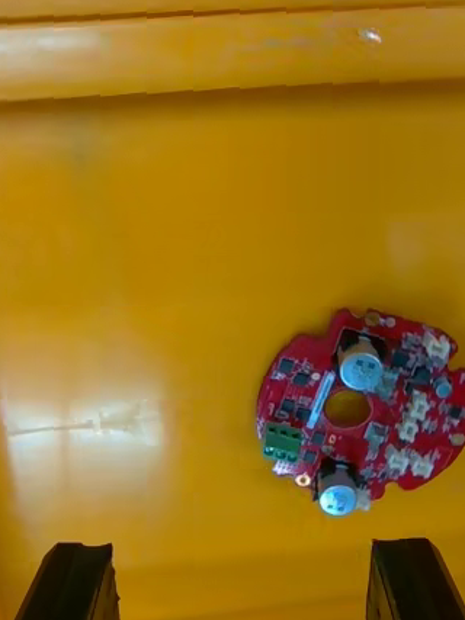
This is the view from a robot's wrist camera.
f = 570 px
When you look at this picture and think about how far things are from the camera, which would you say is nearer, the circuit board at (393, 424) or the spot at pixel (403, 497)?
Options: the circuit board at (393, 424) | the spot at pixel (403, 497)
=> the circuit board at (393, 424)
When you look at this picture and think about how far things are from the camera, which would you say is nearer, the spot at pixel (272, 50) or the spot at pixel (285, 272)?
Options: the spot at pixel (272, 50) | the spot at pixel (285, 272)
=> the spot at pixel (272, 50)
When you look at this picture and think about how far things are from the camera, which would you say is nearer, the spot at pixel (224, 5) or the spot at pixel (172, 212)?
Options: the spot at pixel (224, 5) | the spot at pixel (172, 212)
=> the spot at pixel (224, 5)
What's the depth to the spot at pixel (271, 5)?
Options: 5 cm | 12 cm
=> 12 cm
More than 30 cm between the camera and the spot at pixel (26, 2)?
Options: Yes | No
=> No
